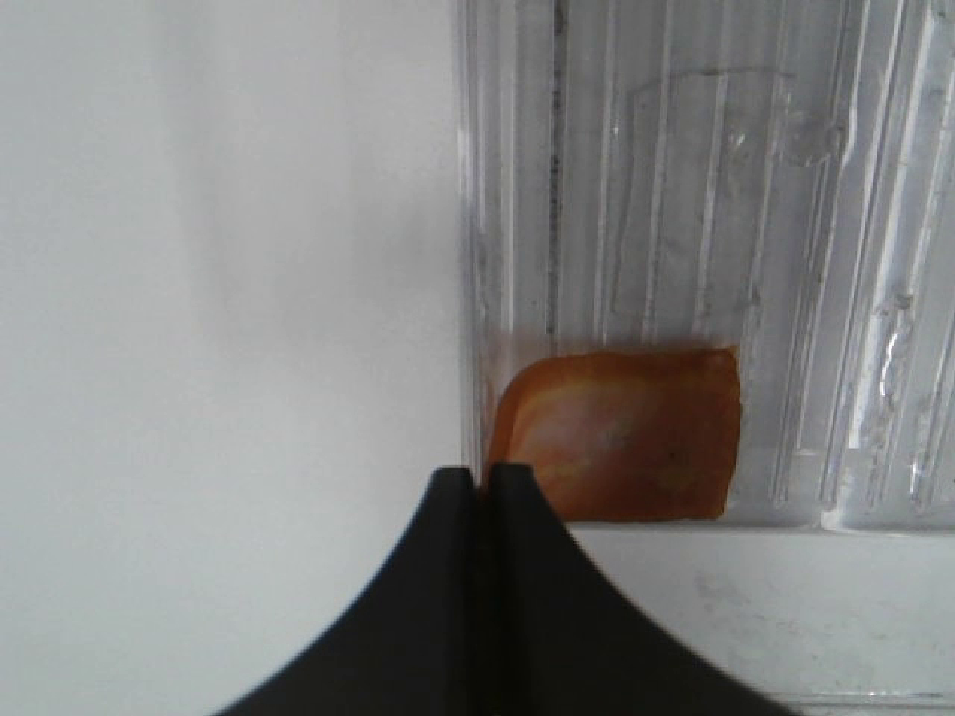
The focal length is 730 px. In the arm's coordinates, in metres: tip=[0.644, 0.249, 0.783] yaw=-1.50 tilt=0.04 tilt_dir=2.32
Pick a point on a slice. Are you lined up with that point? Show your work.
Slice: at (624, 436)
Where the gripper would land: (477, 376)
Gap right in the picture ≈ 0.033 m
Gap up in the picture ≈ -0.011 m
Picture right, in the arm's axes = (cos(yaw), sin(yaw)) = (cos(-1.50), sin(-1.50)) = (0.071, -0.997)
Picture up, in the arm's axes = (-sin(yaw), cos(yaw)) = (0.997, 0.071)
Move = gap right · picture right + gap up · picture up = 0.033 · (0.071, -0.997) + (-0.011) · (0.997, 0.071) = (-0.009, -0.034) m
Target = tip + move = (0.644, 0.249) + (-0.009, -0.034) = (0.635, 0.215) m
Length of the move = √((-0.009)² + (-0.034)²) = 0.035 m
Lined up (within 0.02 m)? 0.035 ≥ 0.02, so no
